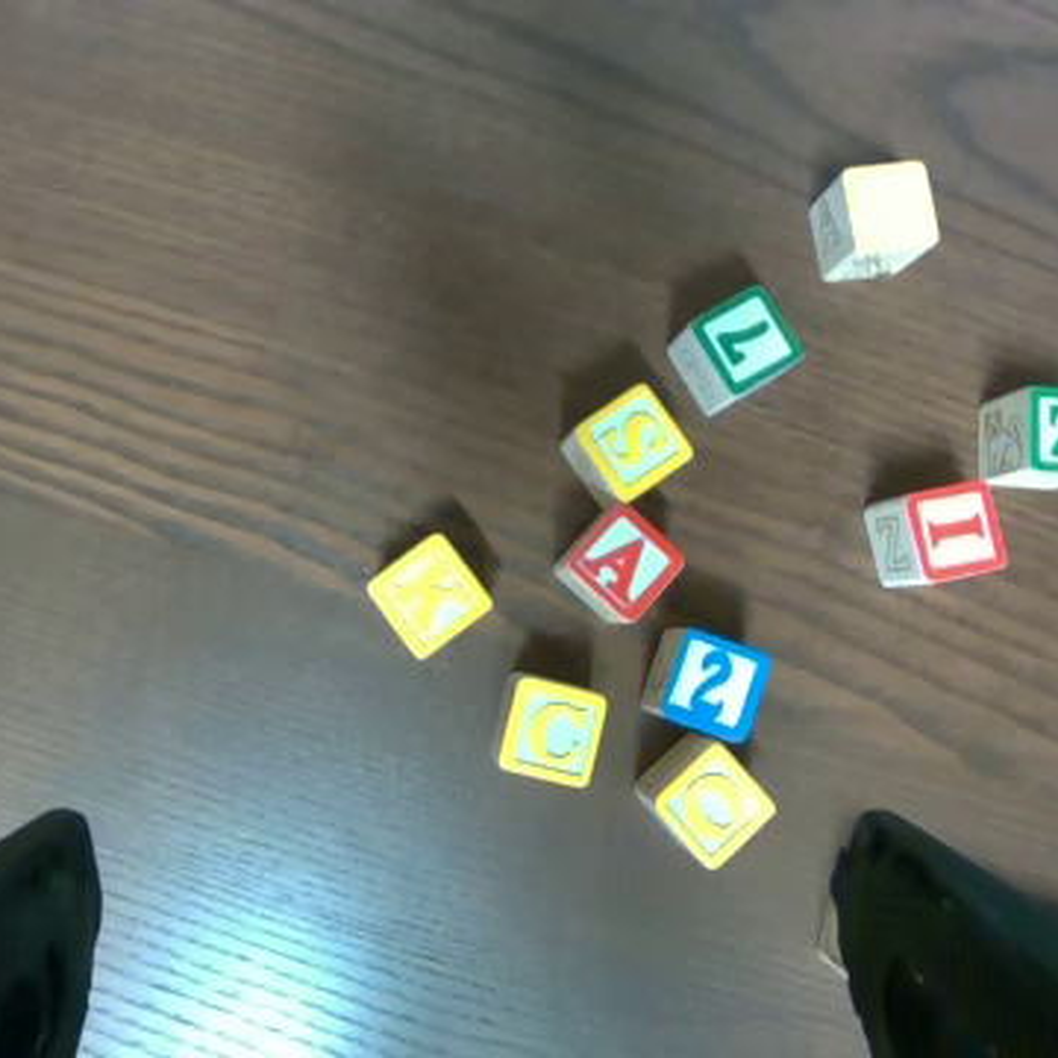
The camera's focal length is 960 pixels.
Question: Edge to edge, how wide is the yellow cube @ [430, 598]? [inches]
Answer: Just about 1.1 inches.

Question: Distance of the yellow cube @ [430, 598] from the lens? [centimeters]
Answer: The yellow cube @ [430, 598] sits about 30.6 centimeters away.

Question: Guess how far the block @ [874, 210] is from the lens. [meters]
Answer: I'd say 0.327 meters.

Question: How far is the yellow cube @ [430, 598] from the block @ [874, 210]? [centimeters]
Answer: About 20.2 centimeters apart.

